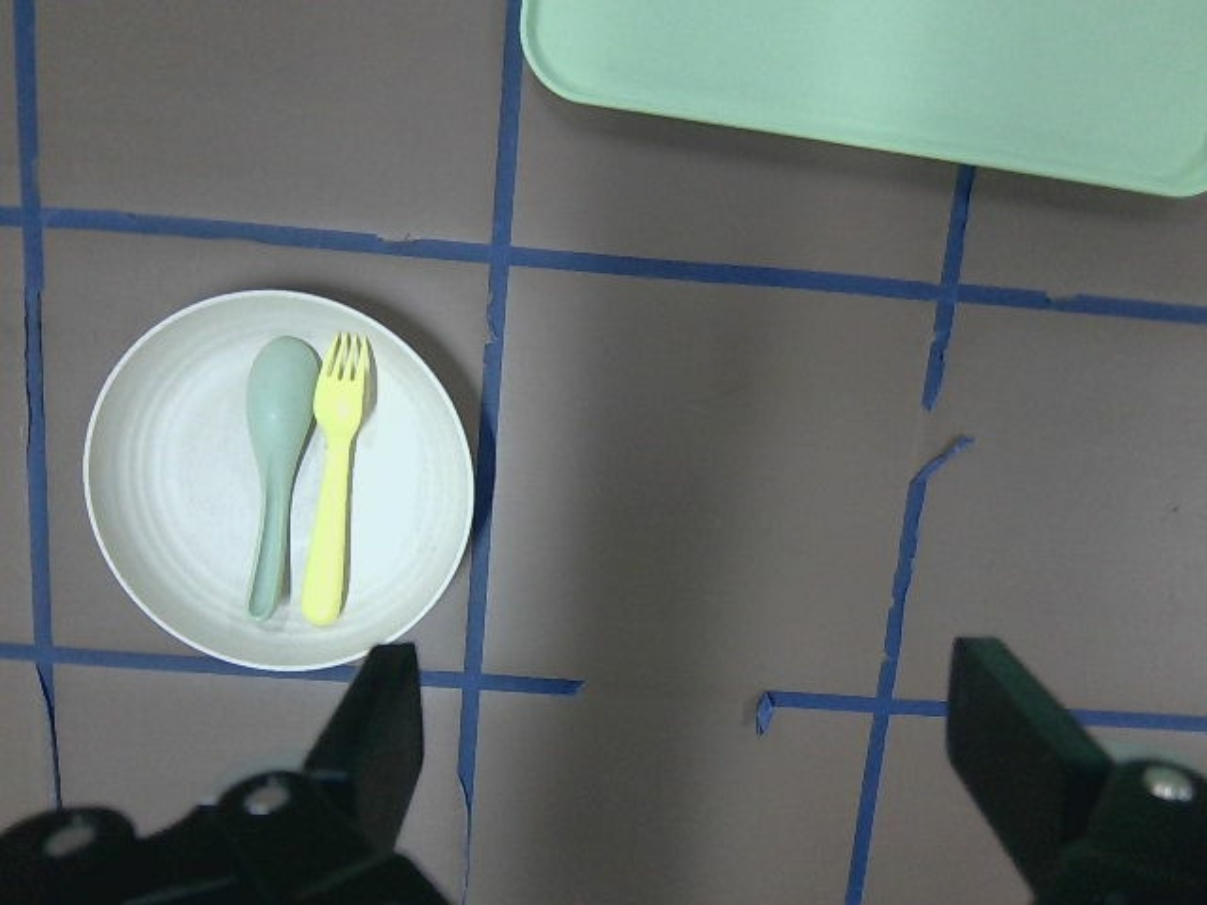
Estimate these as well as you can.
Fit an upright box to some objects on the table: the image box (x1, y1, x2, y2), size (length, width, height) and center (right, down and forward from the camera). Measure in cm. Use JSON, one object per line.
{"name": "white plate", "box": [83, 290, 473, 671], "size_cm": [20.0, 19.4, 1.7], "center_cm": [-17.0, 1.8, 47.3]}

